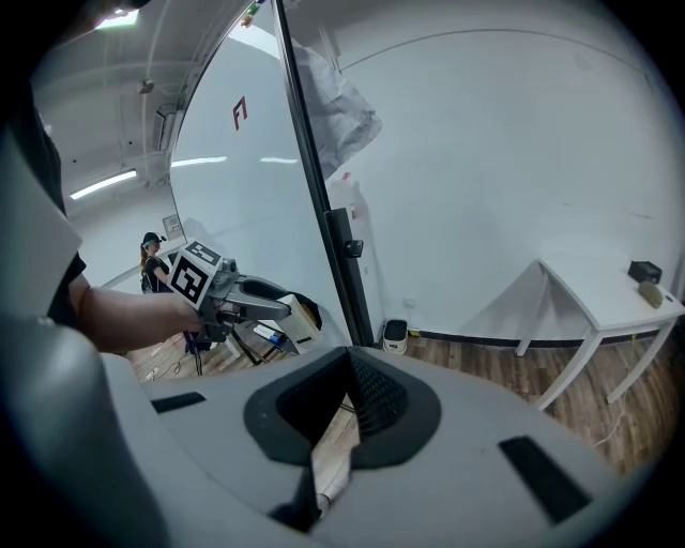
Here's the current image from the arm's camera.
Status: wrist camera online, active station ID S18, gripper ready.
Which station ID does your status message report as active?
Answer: The active station ID is S18.
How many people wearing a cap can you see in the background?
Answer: There is one person wearing a cap in the background.
Tell me the distance from the viewpoint to the spot at pixel [344, 230]. (Unit: m) Digits only.
Answer: 0.212
Camera-to-spot near [301, 322] range? (Unit: m) Digits only.
Answer: 0.273
Where along the depth axis is the spot at pixel [447, 319], counting from the camera? (Unit: m) Digits only.
Answer: 1.098
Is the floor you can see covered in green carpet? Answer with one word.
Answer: No
So how far is the spot near [301, 322] from the spot at pixel [392, 225]? (Unit: m) Digits only.
Answer: 0.951
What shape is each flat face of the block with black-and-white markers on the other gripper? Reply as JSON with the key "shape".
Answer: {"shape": "square"}
